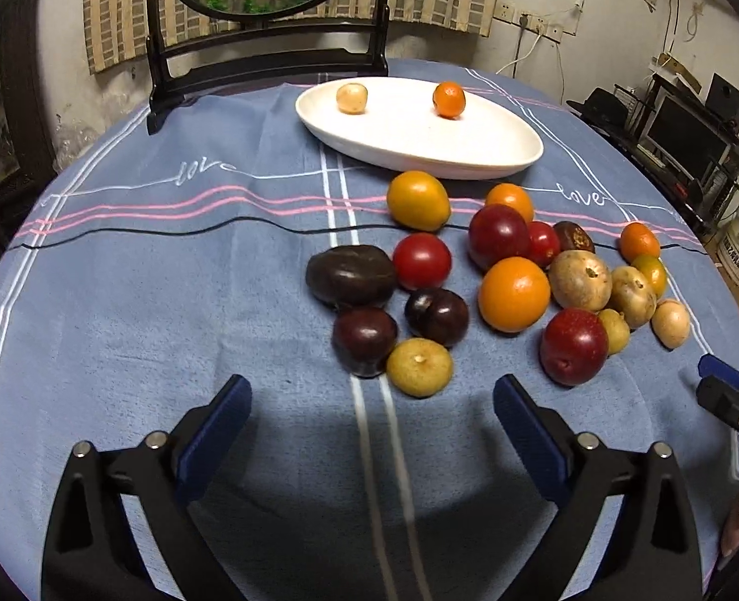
> Which one is closer up, the spot at (x=249, y=370) or the spot at (x=542, y=113)?
spot at (x=249, y=370)
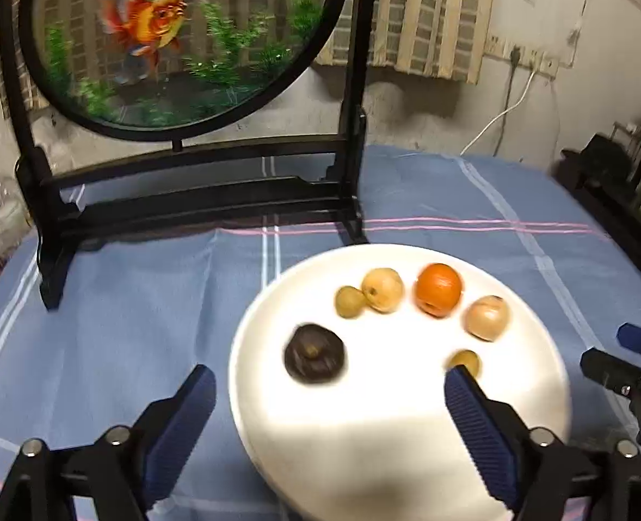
> Which one is closer up, the spot at (x=283, y=167) or the spot at (x=250, y=437)?
spot at (x=250, y=437)
